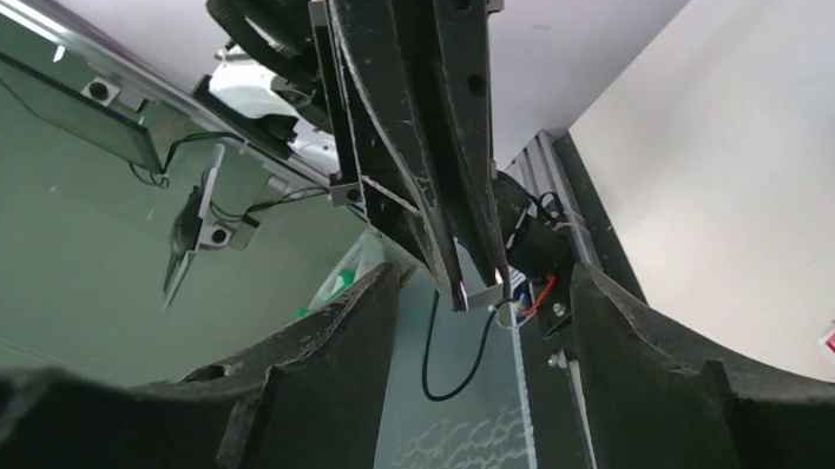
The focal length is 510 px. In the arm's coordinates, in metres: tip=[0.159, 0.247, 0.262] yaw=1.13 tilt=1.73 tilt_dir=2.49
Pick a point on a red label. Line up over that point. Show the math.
Red label: at (834, 342)
Spot straight below the gripper: below the picture
Error right in the picture ≈ 0.022 m
Error up in the picture ≈ 0.083 m
Picture right, in the arm's axes = (cos(yaw), sin(yaw)) = (cos(1.13), sin(1.13)) = (0.427, 0.904)
Picture up, in the arm's axes = (-sin(yaw), cos(yaw)) = (-0.904, 0.427)
Move = error right × picture right + error up × picture up = 0.022 × (0.427, 0.904) + 0.083 × (-0.904, 0.427) = (-0.066, 0.055) m
New position = tip + move = (0.159, 0.247) + (-0.066, 0.055) = (0.093, 0.302) m
Length of the move = √((-0.066)² + 0.055²) = 0.086 m
Already lined up (within 0.02 m)? 0.086 ≥ 0.02, so no
